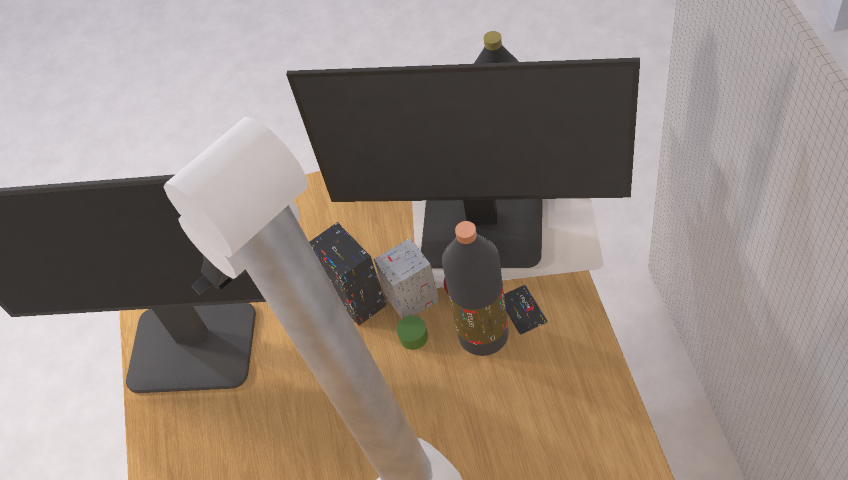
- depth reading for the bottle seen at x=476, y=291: 4.8 ft.
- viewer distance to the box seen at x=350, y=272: 5.1 ft.
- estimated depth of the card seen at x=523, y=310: 5.4 ft.
